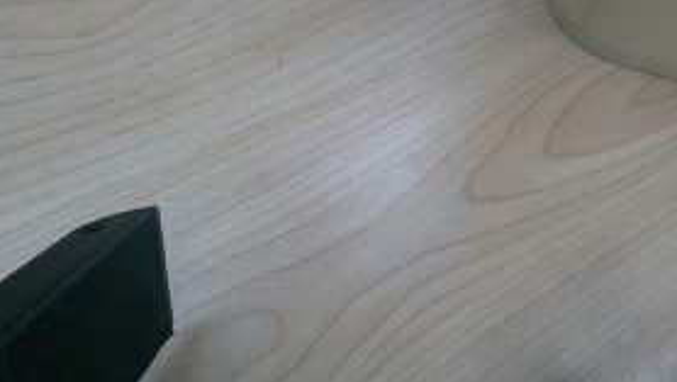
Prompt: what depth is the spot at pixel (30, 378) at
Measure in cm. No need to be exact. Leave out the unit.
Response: 6

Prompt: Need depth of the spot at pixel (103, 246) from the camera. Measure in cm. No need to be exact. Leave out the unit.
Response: 7

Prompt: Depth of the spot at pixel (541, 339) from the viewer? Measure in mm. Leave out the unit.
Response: 110

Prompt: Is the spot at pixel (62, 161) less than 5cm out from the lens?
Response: Nope.

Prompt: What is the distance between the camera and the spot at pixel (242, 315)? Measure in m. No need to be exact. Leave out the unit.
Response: 0.11

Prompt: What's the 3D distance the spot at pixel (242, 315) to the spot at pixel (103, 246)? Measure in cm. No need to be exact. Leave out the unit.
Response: 4

